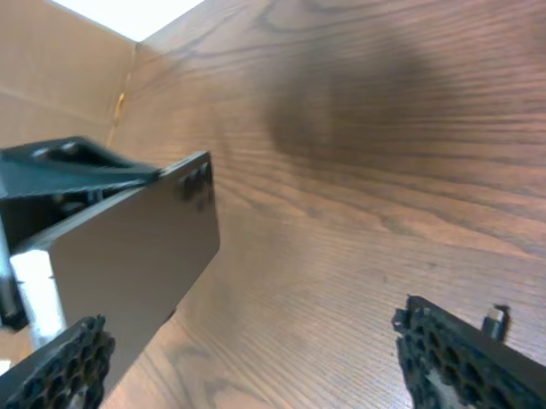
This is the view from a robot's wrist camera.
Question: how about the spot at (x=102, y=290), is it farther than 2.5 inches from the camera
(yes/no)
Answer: Yes.

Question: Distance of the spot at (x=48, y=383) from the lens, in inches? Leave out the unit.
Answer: 2.5

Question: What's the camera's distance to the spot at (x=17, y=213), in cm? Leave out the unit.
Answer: 18.7

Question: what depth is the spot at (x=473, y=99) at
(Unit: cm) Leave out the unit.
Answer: 27.0

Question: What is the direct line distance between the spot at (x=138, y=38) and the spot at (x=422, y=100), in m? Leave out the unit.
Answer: 0.766

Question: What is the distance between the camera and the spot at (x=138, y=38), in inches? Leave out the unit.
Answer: 33.2

